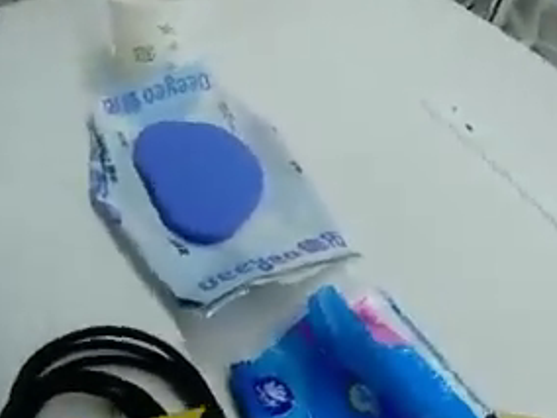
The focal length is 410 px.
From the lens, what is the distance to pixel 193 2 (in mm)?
308

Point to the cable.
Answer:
(87,413)

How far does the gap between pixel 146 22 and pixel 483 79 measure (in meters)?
0.471

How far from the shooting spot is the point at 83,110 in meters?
0.313

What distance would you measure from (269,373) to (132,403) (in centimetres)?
6.3

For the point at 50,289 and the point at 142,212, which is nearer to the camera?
the point at 50,289

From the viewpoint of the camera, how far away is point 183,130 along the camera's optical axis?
28.9 centimetres

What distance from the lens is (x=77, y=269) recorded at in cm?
21.1

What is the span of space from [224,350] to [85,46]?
0.370m

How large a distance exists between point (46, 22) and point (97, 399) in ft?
1.567

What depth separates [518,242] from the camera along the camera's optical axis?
0.291 meters

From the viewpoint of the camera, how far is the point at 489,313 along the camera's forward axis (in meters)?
0.235

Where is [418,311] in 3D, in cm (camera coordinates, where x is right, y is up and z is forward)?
(8.2, -6.0, 22.9)

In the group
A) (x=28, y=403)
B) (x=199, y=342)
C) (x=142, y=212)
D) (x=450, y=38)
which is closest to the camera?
(x=28, y=403)

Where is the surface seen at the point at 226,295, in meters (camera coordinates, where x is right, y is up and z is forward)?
(-0.025, -0.040, 0.189)

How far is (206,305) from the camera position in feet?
0.615

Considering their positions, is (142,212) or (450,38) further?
(450,38)

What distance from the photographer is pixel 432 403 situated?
0.147 m
